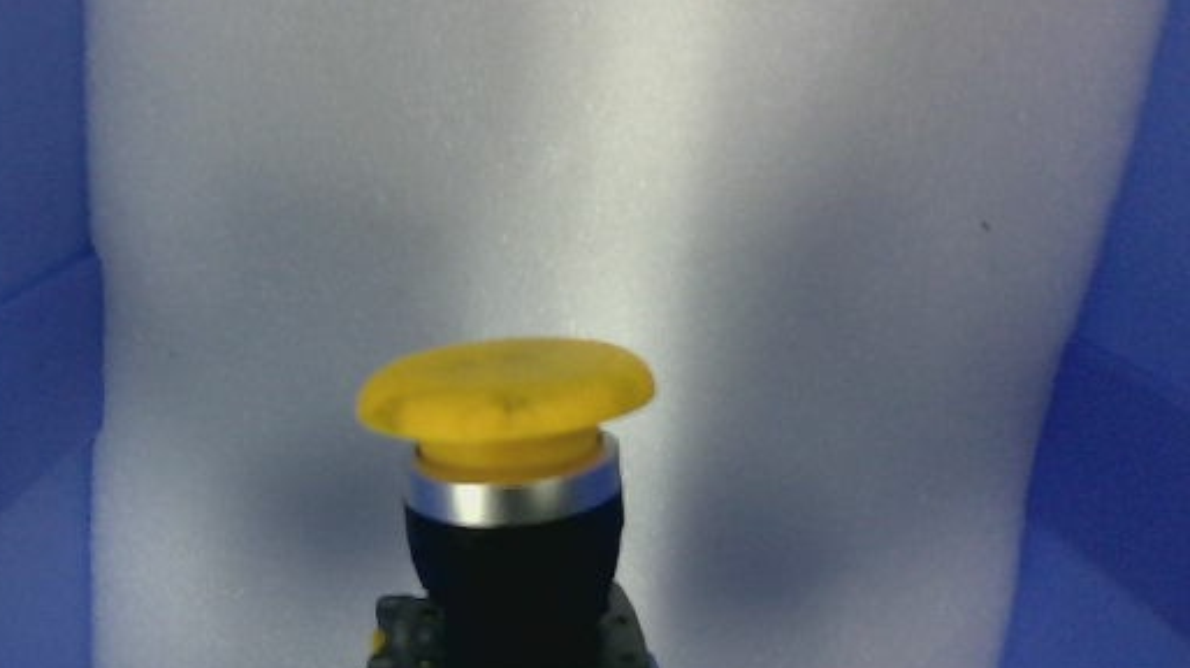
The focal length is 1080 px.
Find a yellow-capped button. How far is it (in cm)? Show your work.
Location: (511, 409)
Edges: (358, 410), (629, 410)
Size in the image = 629 - 358 = 271 px
True size ≈ 3.8 cm
Distance from the camera = focal length * true size / size in the image = 1080 * 3.8 / 271 = 15.1 cm
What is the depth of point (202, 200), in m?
0.188
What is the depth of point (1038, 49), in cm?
17.5
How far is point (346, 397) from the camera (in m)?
0.198
